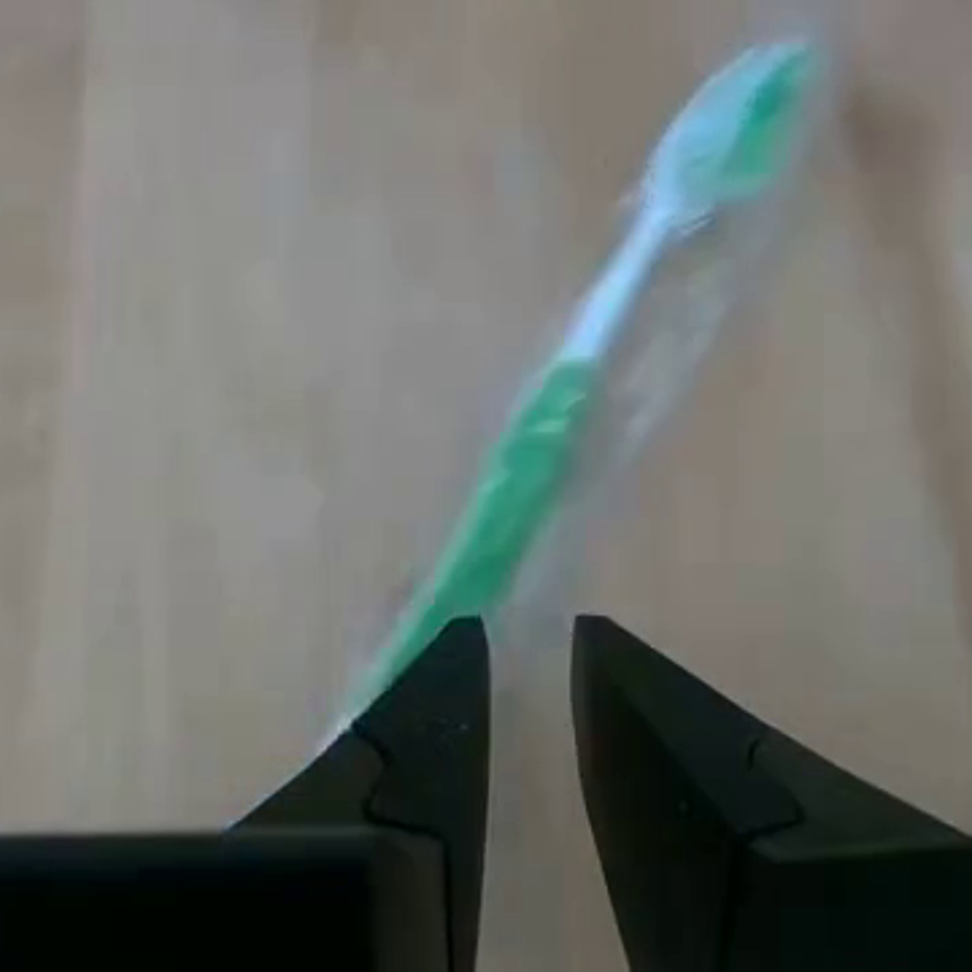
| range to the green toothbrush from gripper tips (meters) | 0.098 |
